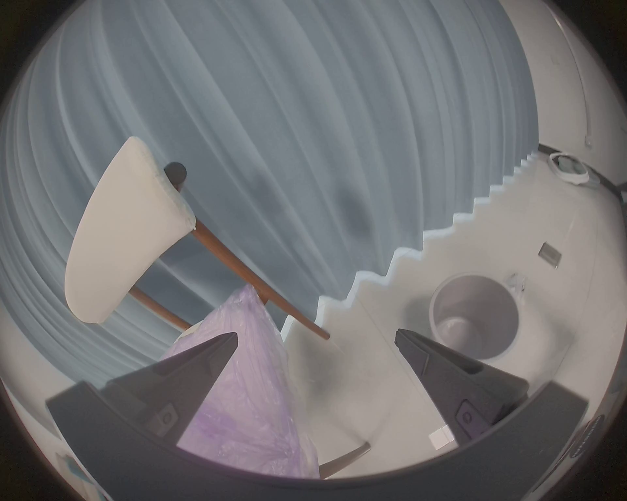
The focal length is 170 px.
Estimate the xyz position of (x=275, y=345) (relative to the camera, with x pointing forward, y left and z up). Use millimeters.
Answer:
(222, 55, -136)

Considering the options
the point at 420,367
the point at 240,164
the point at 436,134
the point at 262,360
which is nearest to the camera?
the point at 420,367

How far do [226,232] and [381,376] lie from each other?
629mm

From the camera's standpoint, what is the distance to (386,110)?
367 mm

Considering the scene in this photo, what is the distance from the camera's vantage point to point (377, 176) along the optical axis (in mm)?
492

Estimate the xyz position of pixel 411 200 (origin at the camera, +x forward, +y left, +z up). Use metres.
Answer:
(0.532, -0.347, 0.180)

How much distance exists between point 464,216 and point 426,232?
25.1 cm

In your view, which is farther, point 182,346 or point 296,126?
point 296,126

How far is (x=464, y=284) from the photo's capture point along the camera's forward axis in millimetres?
340

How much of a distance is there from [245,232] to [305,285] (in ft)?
0.990

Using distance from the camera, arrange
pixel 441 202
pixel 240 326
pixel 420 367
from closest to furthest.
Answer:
pixel 420 367
pixel 240 326
pixel 441 202

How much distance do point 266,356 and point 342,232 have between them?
0.462 metres

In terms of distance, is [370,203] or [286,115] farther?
[370,203]

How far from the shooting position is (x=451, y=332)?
1.354 feet

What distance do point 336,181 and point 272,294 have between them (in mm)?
341

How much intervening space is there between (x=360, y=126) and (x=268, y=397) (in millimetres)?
593

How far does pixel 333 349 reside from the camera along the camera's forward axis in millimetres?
588

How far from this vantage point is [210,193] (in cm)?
34.0

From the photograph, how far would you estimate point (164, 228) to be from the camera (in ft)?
0.548

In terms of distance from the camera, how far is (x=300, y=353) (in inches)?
24.72

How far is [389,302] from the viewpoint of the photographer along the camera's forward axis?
0.632 meters

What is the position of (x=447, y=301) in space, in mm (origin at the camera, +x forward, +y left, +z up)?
(373, -360, -134)
